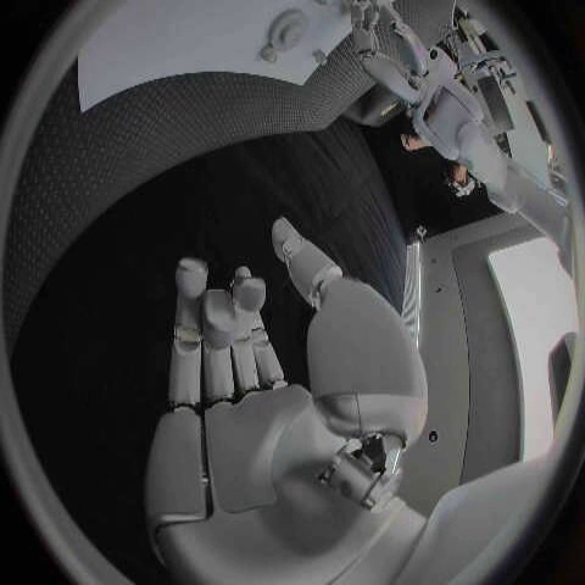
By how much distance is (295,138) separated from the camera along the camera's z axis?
100.6cm

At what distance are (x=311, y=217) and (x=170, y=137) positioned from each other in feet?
3.127

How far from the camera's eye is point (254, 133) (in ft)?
1.090

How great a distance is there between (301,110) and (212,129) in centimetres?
29.0

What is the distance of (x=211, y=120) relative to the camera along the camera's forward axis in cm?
20.2

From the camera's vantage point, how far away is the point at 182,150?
20.8 cm

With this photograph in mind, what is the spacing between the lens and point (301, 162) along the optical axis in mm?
1022

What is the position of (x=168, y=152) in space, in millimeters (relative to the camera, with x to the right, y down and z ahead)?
(-192, -179, 187)

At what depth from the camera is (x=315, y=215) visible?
1.063 meters

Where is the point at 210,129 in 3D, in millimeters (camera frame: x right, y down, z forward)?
(-138, -231, 220)

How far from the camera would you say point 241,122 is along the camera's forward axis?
26.4 centimetres

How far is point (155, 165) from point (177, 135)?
5.2cm

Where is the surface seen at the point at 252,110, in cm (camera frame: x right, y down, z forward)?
(-7.0, -29.4, 25.1)

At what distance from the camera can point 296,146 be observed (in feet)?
3.302

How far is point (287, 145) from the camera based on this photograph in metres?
0.946
